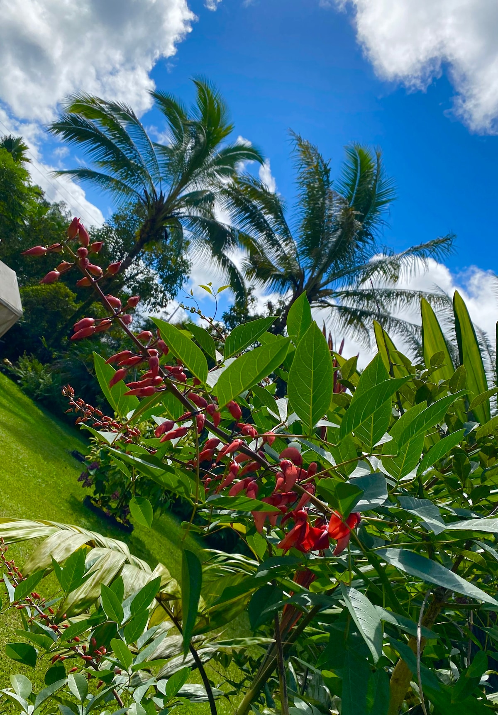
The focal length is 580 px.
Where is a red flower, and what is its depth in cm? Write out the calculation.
Location: (342, 530)
Endpoints: (333, 553), (351, 512)
Size in the image = sqrt((351 - 333)^2 + (553 - 512)^2) = 45 px
Actual size: about 4.8 cm
Depth = focal length * actual size / size in the image = 580 * 4.8 / 45 = 61.9 cm
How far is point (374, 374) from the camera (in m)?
0.673
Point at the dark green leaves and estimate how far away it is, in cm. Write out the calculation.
Location: (311, 377)
Endpoints: (308, 429), (313, 322)
Size in the image = sqrt((313 - 308)^2 + (429 - 322)^2) = 107 px
Actual size: about 11.5 cm
Depth = focal length * actual size / size in the image = 580 * 11.5 / 107 = 62.3 cm
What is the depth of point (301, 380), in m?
0.623
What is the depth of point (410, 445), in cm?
64.1
